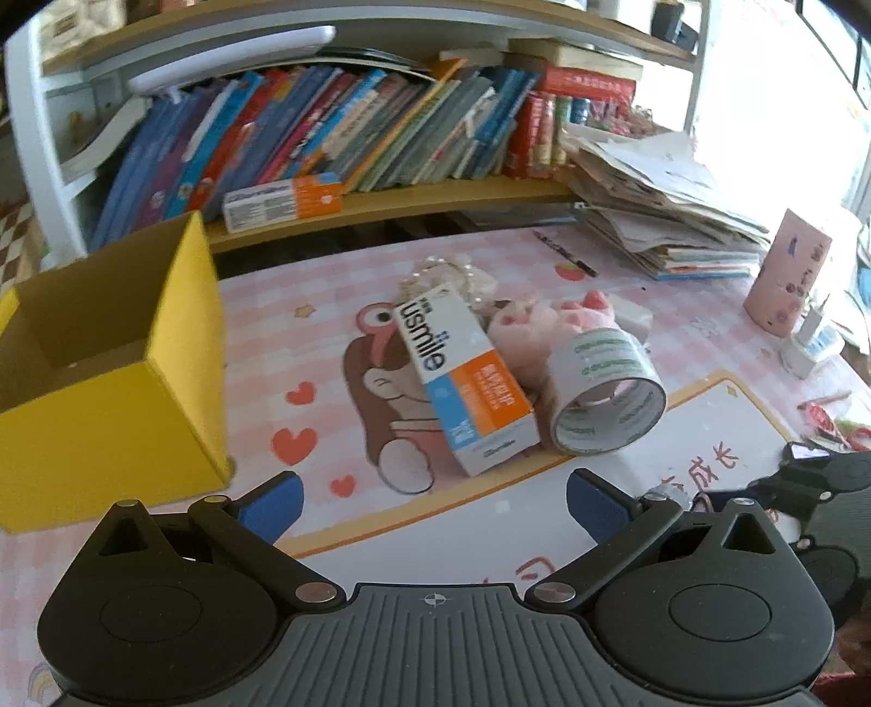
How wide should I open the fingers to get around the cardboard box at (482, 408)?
5.2 centimeters
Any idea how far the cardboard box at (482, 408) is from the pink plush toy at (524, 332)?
7.3 centimeters
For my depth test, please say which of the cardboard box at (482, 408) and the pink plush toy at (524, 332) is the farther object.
the pink plush toy
